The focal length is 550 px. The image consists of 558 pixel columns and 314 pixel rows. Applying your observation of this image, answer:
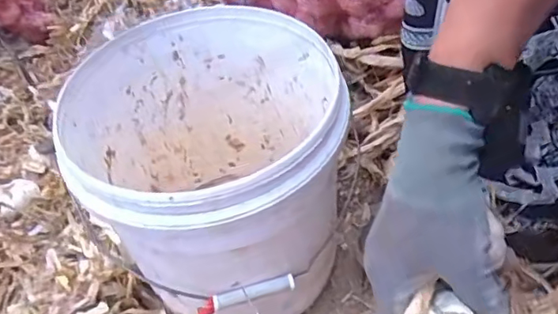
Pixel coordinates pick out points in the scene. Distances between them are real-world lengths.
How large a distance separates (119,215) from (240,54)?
0.840ft

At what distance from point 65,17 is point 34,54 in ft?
0.352

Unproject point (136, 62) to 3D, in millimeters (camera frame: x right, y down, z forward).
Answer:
(-151, -101, 583)

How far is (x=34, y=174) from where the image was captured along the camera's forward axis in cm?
81.5

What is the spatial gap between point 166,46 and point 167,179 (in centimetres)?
18.1

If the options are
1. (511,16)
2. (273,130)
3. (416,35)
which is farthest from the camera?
(273,130)

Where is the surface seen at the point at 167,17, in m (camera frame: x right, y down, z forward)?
(-0.117, -0.146, 0.574)

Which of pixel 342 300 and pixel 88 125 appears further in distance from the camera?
pixel 342 300

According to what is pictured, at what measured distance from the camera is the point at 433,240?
0.327m

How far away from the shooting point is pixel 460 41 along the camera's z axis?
0.321 meters

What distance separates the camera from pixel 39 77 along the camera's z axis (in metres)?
0.909

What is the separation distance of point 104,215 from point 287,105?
270 mm

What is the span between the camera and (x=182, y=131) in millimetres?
680

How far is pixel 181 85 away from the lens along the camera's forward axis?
0.637m

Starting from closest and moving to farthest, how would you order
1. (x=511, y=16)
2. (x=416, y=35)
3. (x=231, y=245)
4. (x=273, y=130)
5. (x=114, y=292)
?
(x=511, y=16), (x=231, y=245), (x=416, y=35), (x=114, y=292), (x=273, y=130)

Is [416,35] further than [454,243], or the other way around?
[416,35]

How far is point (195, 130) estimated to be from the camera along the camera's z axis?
68.6cm

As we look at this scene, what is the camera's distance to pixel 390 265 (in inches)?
13.29

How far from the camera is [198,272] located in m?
0.494

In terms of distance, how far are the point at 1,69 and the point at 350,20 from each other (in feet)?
2.069

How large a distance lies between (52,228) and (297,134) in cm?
32.6

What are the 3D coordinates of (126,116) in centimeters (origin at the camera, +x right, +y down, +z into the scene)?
(-16.8, -4.5, 61.2)

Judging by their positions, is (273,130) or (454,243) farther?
(273,130)
